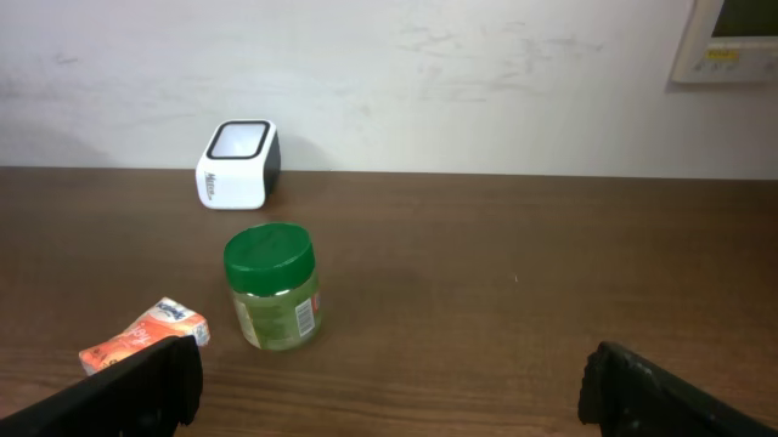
Q1. If this photo were cropped to just its right half, would most of the jar survive the crop?
A1. no

Q2. To slip past the jar without contact, should the gripper travel along the right or left part of the frame?
A2. right

Q3. In a top-to-bottom list of what's in the photo, would the barcode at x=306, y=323 be placed after the jar?
A3. yes

